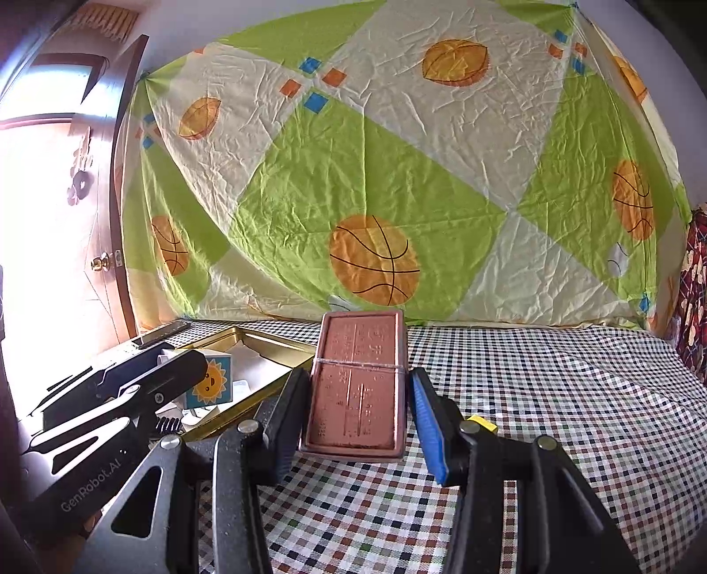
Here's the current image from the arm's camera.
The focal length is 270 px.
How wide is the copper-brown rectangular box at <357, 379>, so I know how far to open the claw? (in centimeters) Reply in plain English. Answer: Side to side, the width of the copper-brown rectangular box at <357, 379> is about 4.0 centimeters.
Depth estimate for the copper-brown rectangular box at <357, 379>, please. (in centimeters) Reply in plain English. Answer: In this image, the depth of the copper-brown rectangular box at <357, 379> is roughly 11.4 centimeters.
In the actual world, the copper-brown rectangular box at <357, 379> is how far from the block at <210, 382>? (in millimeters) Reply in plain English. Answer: The direct distance between the copper-brown rectangular box at <357, 379> and the block at <210, 382> works out to 88 millimeters.
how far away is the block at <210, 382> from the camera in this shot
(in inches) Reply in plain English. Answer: The estimated depth of the block at <210, 382> from the camera is 5.3 inches.
